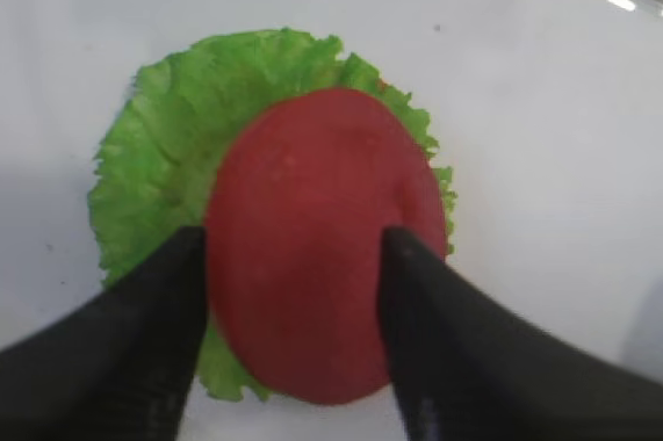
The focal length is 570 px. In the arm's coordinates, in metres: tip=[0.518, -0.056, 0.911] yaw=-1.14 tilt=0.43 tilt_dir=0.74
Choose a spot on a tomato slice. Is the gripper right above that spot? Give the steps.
Tomato slice: at (326, 170)
Going straight down, the gripper lands at: (292, 269)
Gap right in the image ≈ 0.006 m
Gap up in the image ≈ 0.021 m
Image right, in the arm's axes = (cos(yaw), sin(yaw)) = (cos(-1.14), sin(-1.14)) = (0.418, -0.909)
Image up, in the arm's axes = (-sin(yaw), cos(yaw)) = (0.909, 0.418)
Move = gap right × image right + gap up × image up = 0.006 × (0.418, -0.909) + 0.021 × (0.909, 0.418) = (0.022, 0.003) m
Goal = tip + move = (0.518, -0.056) + (0.022, 0.003) = (0.540, -0.053) m
Distance to move = √(0.022² + 0.003²) = 0.022 m
Lined up (within 0.02 m)? 0.022 ≥ 0.02, so no
